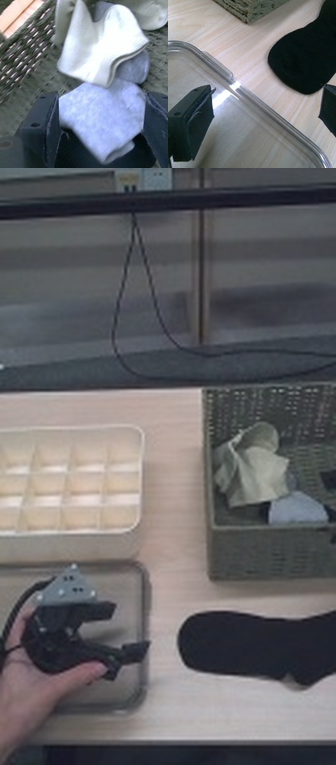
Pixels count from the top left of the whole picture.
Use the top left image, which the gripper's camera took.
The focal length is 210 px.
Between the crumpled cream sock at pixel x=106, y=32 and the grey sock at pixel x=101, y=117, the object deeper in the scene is the crumpled cream sock.
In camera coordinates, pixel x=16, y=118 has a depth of 25.6cm.
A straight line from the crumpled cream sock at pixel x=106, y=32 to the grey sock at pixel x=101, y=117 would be 9.4cm long.
